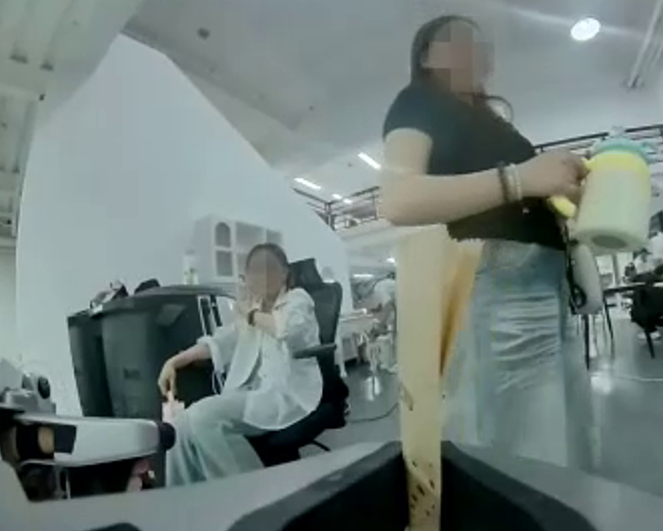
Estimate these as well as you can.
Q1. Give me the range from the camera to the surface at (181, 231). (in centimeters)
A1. approximately 281.1 centimeters

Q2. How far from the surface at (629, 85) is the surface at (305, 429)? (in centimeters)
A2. approximately 750.2 centimeters

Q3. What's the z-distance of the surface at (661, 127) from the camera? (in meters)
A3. approximately 3.225 meters

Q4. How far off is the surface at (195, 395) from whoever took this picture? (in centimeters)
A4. approximately 131.2 centimeters

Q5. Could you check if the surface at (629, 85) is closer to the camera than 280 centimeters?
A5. no

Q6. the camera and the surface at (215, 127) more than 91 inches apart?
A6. yes

